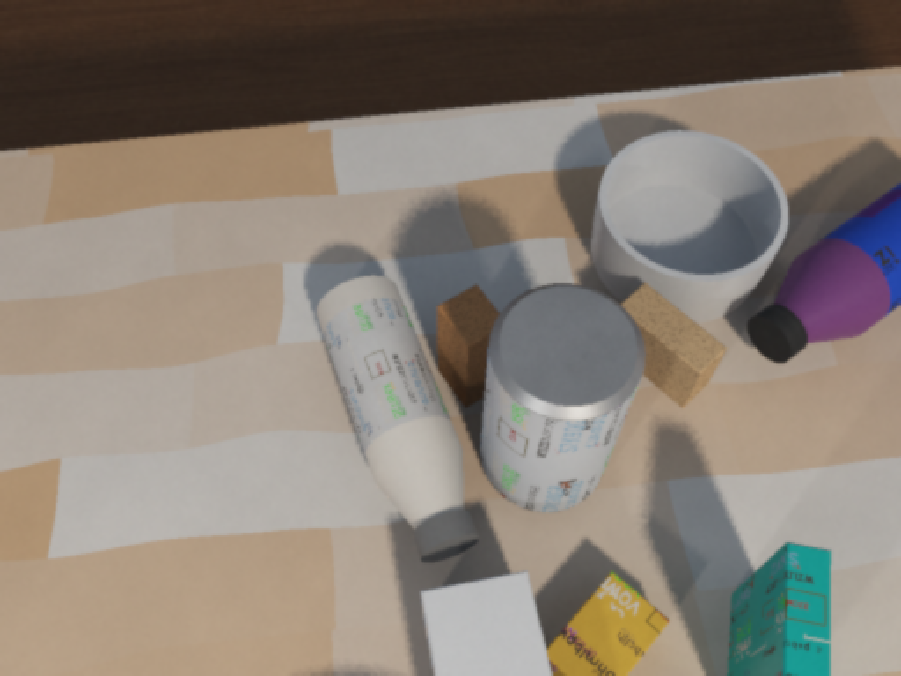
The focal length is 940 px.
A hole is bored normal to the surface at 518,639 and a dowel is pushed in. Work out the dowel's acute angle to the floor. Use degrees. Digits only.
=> 90
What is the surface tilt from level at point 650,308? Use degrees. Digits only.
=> 0
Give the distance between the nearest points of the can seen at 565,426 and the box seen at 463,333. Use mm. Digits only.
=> 12
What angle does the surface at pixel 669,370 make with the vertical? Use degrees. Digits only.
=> 0
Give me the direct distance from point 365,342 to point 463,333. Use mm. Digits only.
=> 56
